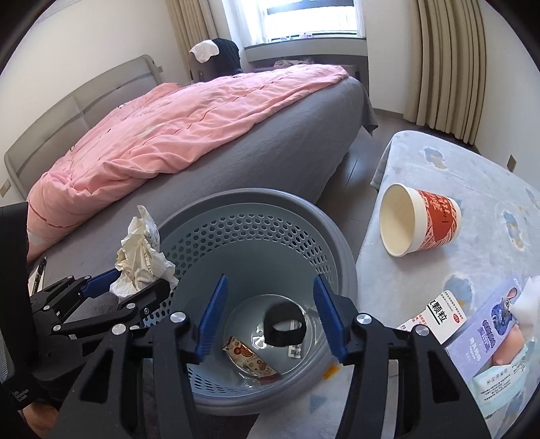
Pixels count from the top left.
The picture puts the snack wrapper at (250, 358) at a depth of 33.3 centimetres.
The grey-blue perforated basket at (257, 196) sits 27.3 centimetres from the camera.
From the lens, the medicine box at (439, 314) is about 11.5 centimetres away.
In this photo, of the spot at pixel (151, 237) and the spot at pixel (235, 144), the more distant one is the spot at pixel (235, 144).
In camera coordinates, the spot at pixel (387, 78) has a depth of 124.6 centimetres.
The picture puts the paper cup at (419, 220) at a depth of 14.4 centimetres.
